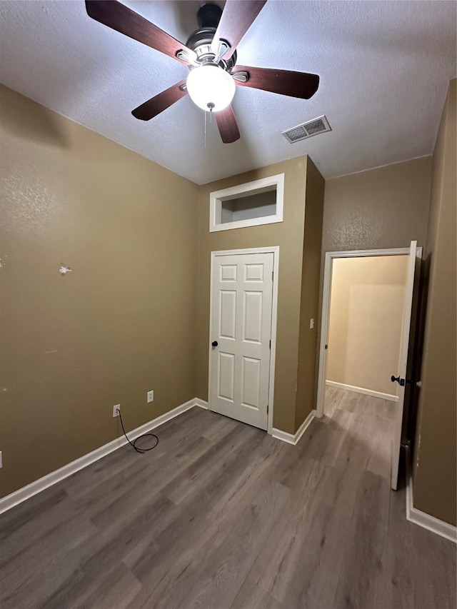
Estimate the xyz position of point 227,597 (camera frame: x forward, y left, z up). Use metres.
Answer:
(1.24, 0.01, -1.50)

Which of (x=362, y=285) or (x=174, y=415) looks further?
(x=362, y=285)

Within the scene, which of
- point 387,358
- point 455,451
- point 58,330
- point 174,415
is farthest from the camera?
point 387,358

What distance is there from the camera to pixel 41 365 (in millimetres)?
1834

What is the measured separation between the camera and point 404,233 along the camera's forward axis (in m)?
2.42

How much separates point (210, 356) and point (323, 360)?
1404mm

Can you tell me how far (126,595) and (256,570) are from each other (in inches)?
27.4

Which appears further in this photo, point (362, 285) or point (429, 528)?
point (362, 285)

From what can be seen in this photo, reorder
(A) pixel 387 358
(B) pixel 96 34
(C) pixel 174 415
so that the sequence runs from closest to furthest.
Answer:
(B) pixel 96 34 → (C) pixel 174 415 → (A) pixel 387 358

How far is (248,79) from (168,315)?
219cm

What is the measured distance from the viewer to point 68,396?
1994mm

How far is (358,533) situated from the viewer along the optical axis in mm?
1582

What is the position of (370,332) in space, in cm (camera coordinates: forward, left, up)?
(372, -217, -43)

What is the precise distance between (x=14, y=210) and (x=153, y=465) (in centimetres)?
227

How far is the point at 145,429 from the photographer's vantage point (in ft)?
8.55

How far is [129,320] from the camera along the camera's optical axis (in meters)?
2.42

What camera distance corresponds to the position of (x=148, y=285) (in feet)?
8.43

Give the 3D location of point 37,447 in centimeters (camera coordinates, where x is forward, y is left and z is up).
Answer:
(183, 144, -108)

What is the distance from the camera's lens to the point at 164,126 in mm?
1966

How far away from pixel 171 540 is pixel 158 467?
25.6 inches

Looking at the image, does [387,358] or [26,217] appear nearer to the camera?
[26,217]

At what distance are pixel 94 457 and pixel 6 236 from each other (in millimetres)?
1934

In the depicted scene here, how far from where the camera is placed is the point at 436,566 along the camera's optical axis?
1.40 meters
